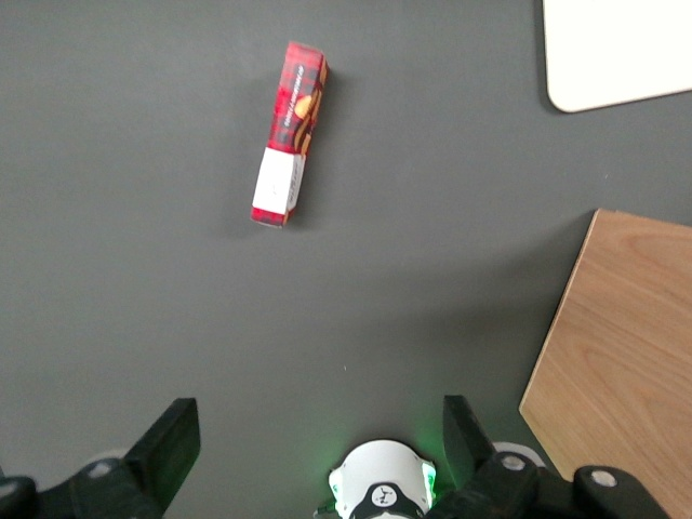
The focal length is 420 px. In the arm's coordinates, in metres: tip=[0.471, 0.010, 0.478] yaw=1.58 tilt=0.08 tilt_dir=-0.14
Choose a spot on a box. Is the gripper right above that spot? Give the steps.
Box: pixel (304, 75)
Spot straight below the gripper: (342, 221)
Offset right in the picture ≈ -0.039 m
Offset up in the picture ≈ 0.185 m
Picture right, in the arm's axes = (cos(yaw), sin(yaw)) = (cos(1.58), sin(1.58)) = (-0.009, 1.000)
Picture up, in the arm's axes = (-sin(yaw), cos(yaw)) = (-1.000, -0.009)
Move = offset right × picture right + offset up × picture up = -0.039 × (-0.009, 1.000) + 0.185 × (-1.000, -0.009) = (-0.185, -0.041) m
New position = tip + move = (0.471, 0.010) + (-0.185, -0.041) = (0.286, -0.031) m
Length of the move = √((-0.185)² + (-0.041)²) = 0.189 m
Lined up (within 0.02 m)? 0.189 ≥ 0.02, so no
